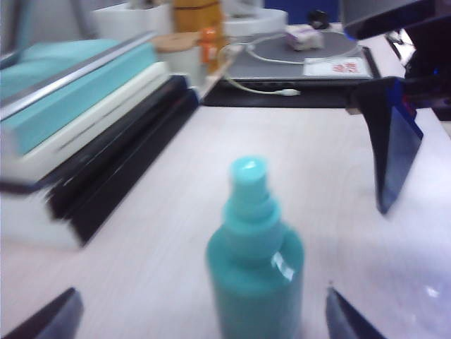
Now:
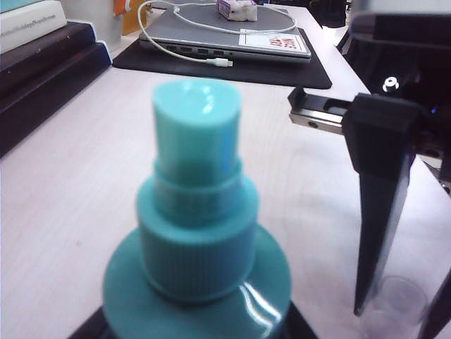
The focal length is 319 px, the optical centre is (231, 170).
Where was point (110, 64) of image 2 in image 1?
[200, 104]
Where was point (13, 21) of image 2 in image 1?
[136, 85]
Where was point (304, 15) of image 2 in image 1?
hidden
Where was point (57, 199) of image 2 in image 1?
[174, 210]
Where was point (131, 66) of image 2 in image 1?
[216, 103]
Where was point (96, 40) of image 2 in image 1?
[190, 87]
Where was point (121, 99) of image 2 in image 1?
[210, 133]
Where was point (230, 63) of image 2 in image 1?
[297, 92]
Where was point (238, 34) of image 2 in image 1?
[303, 65]
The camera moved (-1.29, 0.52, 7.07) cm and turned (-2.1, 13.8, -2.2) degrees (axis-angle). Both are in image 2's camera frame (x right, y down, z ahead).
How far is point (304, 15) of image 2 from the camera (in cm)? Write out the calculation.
In image 1: hidden, so can't triangulate
Depth ≈ 71.4 cm
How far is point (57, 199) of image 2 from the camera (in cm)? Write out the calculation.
In image 1: (174, 210)
Lens distortion: small
Without the rotation = (174, 210) rotated by (2.1, -13.8, 2.2) degrees = (88, 197)
Parallax in x = 88 - 57 = 31 px
Pixels from centre = 88 - 231 = -143 px
Depth = (focal length × move right - pixels from centre × move ahead) / parallax = (319 × (-1.29) - (-143) × 7.07) / 31 = (-411.51 - (-1011.01)) / 31 = 599.5 / 31 = 19.3 cm
